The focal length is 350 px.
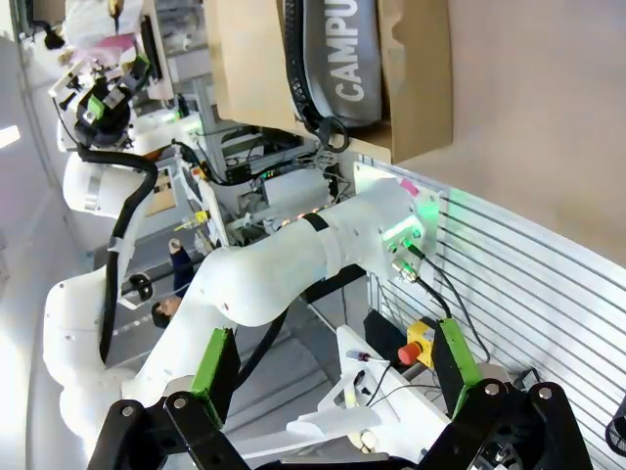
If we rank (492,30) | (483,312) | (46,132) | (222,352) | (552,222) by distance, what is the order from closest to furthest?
(222,352), (492,30), (552,222), (483,312), (46,132)

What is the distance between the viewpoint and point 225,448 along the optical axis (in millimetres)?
83

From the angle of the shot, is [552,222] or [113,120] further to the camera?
[113,120]

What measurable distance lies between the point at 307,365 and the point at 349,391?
7.966 ft

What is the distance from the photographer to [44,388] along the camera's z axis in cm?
201.8

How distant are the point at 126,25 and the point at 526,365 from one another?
3.31 meters

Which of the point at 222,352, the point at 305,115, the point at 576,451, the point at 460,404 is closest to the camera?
the point at 576,451

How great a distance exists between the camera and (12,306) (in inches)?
81.54

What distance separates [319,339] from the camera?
329.5 cm

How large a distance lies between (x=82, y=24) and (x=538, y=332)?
4.09 meters

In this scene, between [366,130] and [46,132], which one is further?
[46,132]

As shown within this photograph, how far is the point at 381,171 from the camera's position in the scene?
0.68 meters

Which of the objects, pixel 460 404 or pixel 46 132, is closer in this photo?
pixel 460 404

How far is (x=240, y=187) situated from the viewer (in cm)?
223.1

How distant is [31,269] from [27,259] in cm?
10.5

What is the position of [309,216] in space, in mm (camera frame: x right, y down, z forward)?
(-6, -43, 608)

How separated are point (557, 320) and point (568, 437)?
1.624 ft

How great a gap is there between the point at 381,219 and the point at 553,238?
29.2cm

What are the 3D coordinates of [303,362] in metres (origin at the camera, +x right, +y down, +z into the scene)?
(-0.090, 1.150, 3.277)

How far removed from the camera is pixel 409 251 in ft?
2.10

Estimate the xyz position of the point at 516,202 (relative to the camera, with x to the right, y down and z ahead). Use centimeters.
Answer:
(19.8, -3.9, 30.7)

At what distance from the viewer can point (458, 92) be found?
1.021 feet

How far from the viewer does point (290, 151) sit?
89.37 inches
